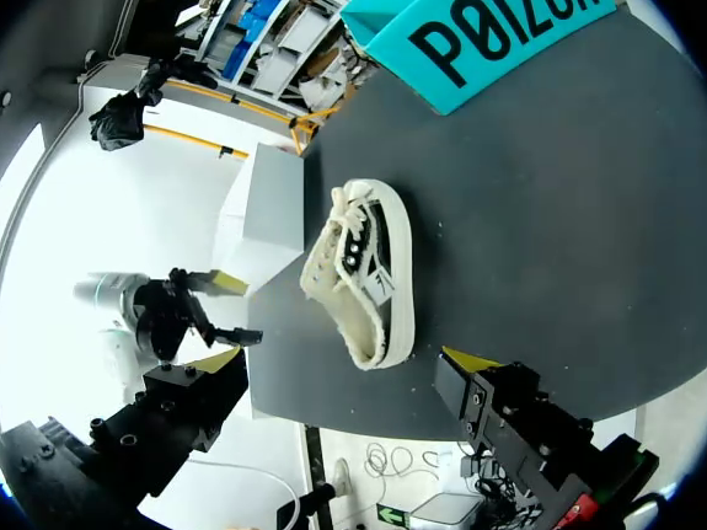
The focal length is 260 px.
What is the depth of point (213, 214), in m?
1.689
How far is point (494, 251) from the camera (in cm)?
23.2
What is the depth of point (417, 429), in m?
0.255
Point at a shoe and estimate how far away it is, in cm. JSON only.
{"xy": [357, 272], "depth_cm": 28.4}
